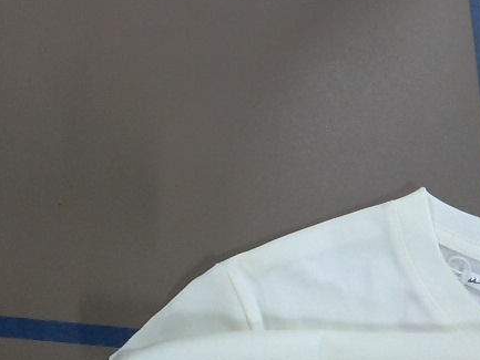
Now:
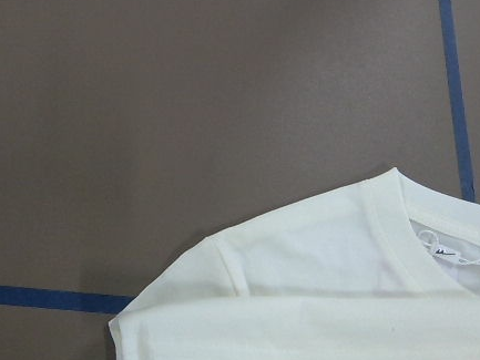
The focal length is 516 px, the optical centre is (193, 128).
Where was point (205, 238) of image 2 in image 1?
[216, 264]
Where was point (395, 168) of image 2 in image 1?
[423, 188]
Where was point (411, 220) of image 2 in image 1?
[441, 246]
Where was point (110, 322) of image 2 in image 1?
[111, 358]
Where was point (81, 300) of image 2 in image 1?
[80, 333]
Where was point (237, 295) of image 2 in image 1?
[251, 328]
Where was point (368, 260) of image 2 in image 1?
[394, 290]
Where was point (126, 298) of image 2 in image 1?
[130, 330]
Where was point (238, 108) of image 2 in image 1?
[253, 120]
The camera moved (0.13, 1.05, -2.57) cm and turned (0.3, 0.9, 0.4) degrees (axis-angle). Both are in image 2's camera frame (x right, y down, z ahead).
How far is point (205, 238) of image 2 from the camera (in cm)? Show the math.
Match in image 1: (216, 264)
Lens distortion: small
Corrected for the turn = (216, 264) rotated by (-0.3, -0.9, -0.4) degrees = (209, 267)
Disparity in y = 267 - 238 = 29 px
Pixels from centre = 267 - 128 = 139 px
Depth = (focal length * move down - pixels from centre * move ahead) / disparity = (516 * 1.05 - 139 * (-2.57)) / 29 = (541.8 - (-357.23)) / 29 = 899.03 / 29 = 31.0 cm
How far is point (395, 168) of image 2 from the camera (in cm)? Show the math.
Match in image 1: (423, 188)
Lens distortion: small
Corrected for the turn = (423, 188) rotated by (-0.3, -0.9, -0.4) degrees = (414, 189)
Disparity in y = 189 - 168 = 21 px
Pixels from centre = 189 - 128 = 61 px
Depth = (focal length * move down - pixels from centre * move ahead) / disparity = (516 * 1.05 - 61 * (-2.57)) / 21 = (541.8 - (-156.77)) / 21 = 698.57 / 21 = 33.3 cm
